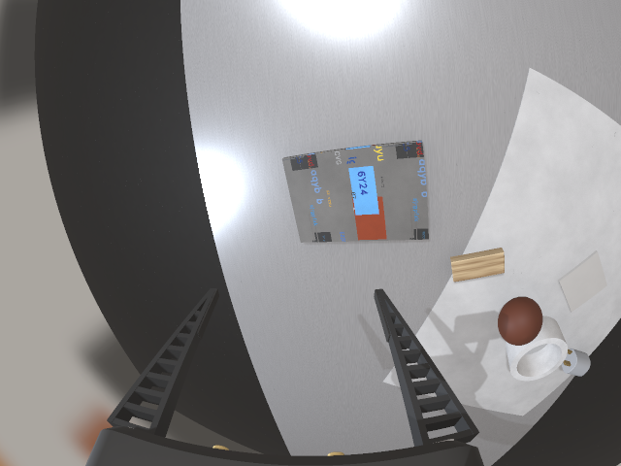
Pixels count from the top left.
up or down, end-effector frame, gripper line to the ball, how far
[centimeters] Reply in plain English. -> Shift 10.2 cm down to line up.
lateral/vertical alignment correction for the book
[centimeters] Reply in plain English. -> It needs 6.9 cm to the right and 1.0 cm up.
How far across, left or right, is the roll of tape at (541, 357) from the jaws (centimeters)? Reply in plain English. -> Around 38.4 cm to the right.
